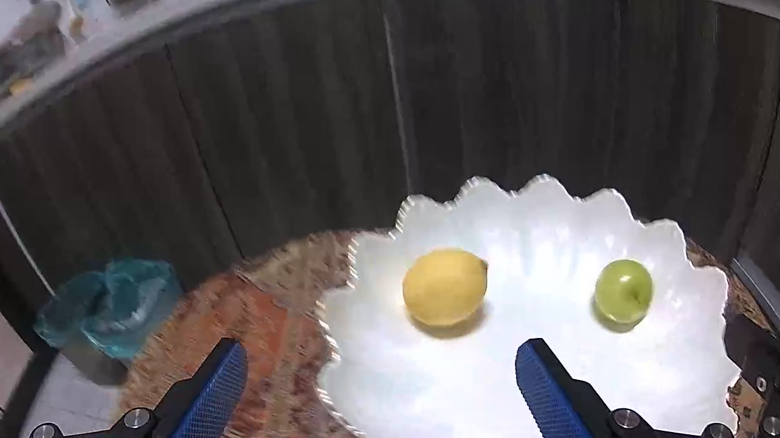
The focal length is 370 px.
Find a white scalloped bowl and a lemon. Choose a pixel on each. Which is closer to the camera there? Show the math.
White scalloped bowl: at (438, 410), depth ~ 22.4 cm
Lemon: at (444, 284), depth ~ 25.1 cm
Depths: 22.4 < 25.1
Closer to the camera: white scalloped bowl
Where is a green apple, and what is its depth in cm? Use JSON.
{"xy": [623, 289], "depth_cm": 22.8}
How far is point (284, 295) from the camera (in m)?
0.342
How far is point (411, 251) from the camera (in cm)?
30.2
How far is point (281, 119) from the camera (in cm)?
64.8
